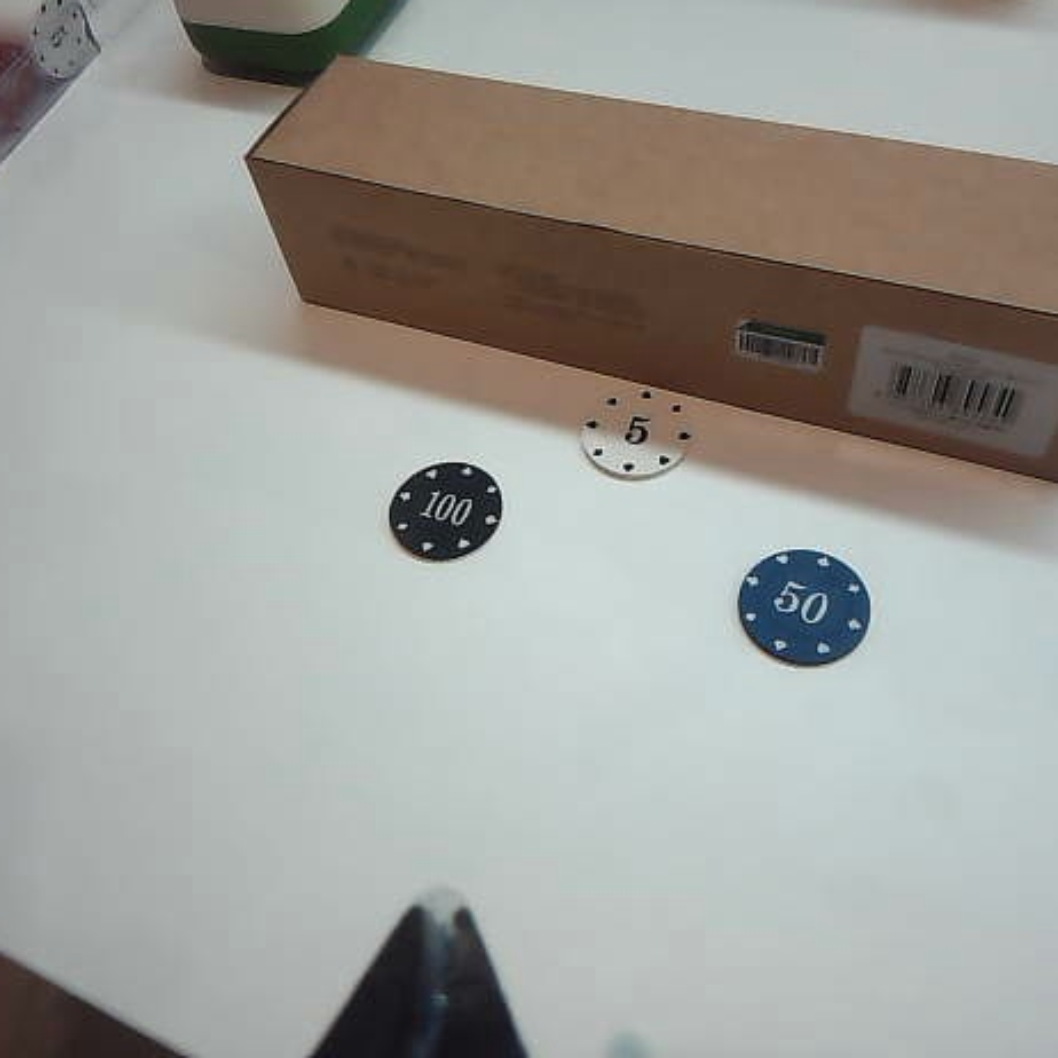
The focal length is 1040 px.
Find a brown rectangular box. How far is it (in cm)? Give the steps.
Pixel: (706, 214)
Edges: (680, 391), (723, 118)
Size in pixels = √((723 − 680)² + (391 − 118)²) = 276 px
Actual size ≈ 9.0 cm
Depth = focal length × actual size ÷ size in pixels = 1040 × 9.0 ÷ 276 = 33.9 cm
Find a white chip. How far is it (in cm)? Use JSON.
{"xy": [637, 436], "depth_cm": 35.8}
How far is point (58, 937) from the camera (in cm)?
28.4
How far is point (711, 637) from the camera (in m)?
0.312
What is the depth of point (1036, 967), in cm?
25.3
